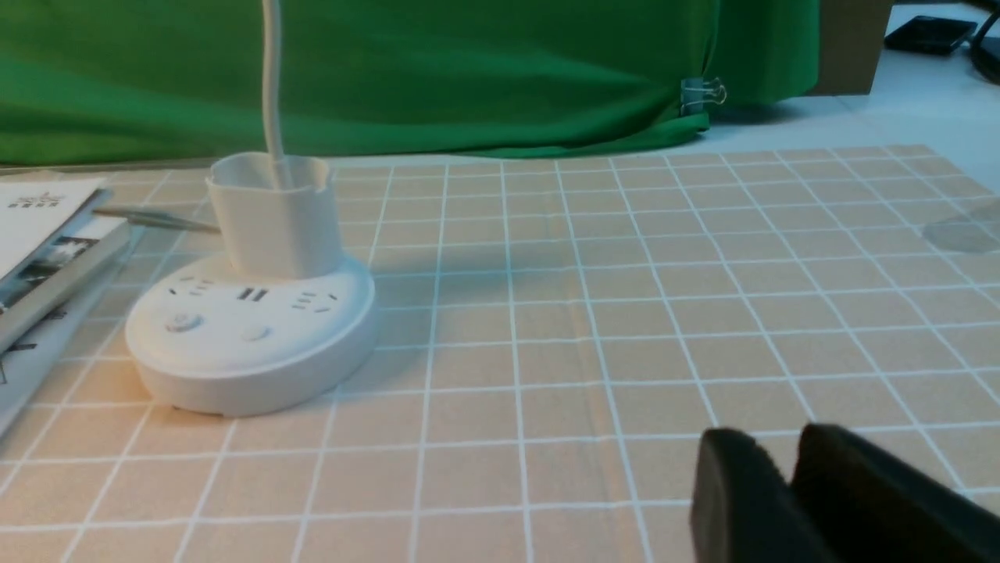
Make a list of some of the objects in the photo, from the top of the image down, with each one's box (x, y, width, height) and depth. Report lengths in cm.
1. brown cardboard box: [810, 0, 84, 95], 73.6 cm
2. green cloth: [0, 0, 738, 165], 58.3 cm
3. green cloth: [705, 0, 115, 106], 66.6 cm
4. black electronic device: [884, 16, 93, 40], 92.9 cm
5. black binder clip: [680, 77, 47, 40], 62.5 cm
6. magazine: [0, 178, 110, 109], 45.8 cm
7. white round power strip: [126, 254, 251, 163], 36.4 cm
8. magazine: [0, 263, 120, 173], 39.4 cm

